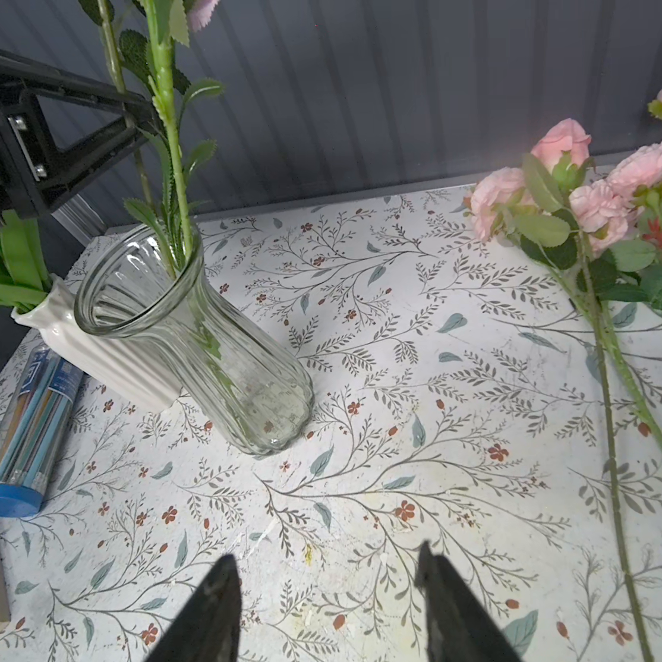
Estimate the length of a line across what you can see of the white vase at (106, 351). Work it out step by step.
Actual size ≈ 17.3 cm
Edge pixels: (41, 303), (174, 400)
Size in pixels = sqrt((174 - 41)^2 + (400 - 303)^2) = 165 px
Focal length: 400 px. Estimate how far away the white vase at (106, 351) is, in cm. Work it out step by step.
Distance from the camera = focal length * actual size / size in pixels = 400 * 17.3 / 165 = 41.9 cm
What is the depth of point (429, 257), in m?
0.475
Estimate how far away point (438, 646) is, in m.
0.084
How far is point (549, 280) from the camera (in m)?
0.404
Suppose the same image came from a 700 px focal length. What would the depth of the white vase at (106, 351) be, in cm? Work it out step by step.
Distance from the camera = focal length * actual size / size in pixels = 700 * 17.3 / 165 = 73.4 cm
